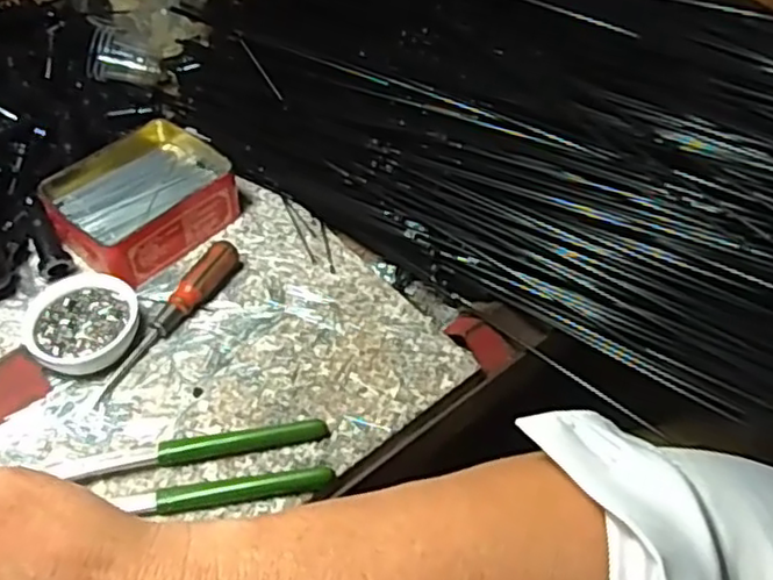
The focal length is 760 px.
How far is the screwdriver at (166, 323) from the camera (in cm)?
51.4
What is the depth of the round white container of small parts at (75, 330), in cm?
50.9
